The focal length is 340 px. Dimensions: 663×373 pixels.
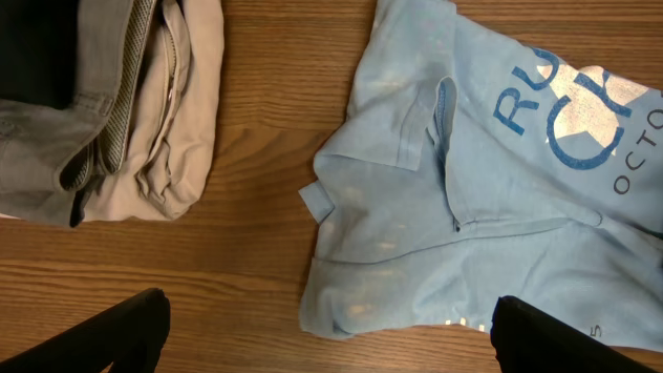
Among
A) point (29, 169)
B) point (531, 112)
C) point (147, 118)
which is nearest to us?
point (29, 169)

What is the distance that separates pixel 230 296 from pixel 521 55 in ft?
0.976

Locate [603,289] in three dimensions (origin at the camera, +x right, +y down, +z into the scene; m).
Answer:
(0.215, 0.081, 0.265)

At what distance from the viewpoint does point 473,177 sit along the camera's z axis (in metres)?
0.249

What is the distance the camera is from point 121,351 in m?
0.075

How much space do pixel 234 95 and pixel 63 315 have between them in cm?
24.7

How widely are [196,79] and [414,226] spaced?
0.193 m

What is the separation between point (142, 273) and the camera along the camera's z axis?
0.959ft

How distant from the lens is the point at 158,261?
0.954ft

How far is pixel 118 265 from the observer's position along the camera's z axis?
293mm

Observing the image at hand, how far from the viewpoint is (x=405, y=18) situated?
0.243 meters

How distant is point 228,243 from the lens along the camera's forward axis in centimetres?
28.6

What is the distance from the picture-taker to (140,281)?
0.960 feet

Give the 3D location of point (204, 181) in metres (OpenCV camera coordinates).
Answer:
(-0.101, -0.004, 0.272)

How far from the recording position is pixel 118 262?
0.293m

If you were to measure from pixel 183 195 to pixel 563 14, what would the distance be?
0.329m

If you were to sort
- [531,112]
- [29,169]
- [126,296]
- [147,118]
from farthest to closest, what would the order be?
[126,296], [531,112], [147,118], [29,169]

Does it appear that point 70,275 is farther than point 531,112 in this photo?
Yes

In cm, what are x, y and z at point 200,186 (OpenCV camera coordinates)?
(-10.4, 0.0, 27.2)

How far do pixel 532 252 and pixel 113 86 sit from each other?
0.303 m

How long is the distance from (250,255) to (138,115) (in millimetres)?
135

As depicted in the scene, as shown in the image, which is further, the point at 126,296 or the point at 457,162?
the point at 126,296
